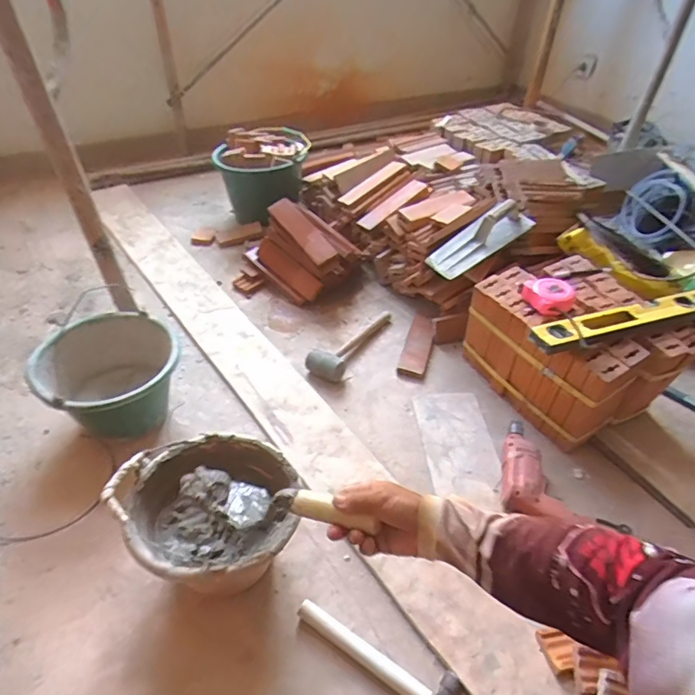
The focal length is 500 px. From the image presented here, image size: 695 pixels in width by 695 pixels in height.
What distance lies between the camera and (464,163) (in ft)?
5.284

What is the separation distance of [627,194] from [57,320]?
1738mm

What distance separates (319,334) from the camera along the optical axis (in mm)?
1288

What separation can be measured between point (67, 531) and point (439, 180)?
52.93 inches

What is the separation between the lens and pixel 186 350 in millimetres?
1216

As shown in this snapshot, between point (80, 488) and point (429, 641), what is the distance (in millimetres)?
674

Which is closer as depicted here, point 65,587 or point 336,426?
point 65,587

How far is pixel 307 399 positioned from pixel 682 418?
845mm

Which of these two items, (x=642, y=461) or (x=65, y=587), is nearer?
(x=65, y=587)

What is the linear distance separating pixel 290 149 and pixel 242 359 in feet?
2.505

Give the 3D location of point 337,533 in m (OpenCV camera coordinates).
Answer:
(-0.011, 0.217, 0.583)

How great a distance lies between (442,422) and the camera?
108.4cm

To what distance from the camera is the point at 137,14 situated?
1.518 meters

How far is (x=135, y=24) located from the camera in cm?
154.7

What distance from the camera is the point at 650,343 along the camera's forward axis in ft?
3.082

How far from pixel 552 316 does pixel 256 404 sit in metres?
0.651

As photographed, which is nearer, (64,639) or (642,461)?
(64,639)

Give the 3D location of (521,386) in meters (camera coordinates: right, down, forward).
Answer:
(0.381, 0.085, 1.092)

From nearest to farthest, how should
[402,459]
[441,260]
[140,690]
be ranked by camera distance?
[140,690], [402,459], [441,260]

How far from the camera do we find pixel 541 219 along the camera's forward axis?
4.432ft

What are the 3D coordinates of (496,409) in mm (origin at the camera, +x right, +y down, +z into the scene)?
(332, 137, 1111)

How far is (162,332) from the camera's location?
1.086 m

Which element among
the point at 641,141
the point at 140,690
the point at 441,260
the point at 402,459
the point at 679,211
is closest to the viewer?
the point at 140,690
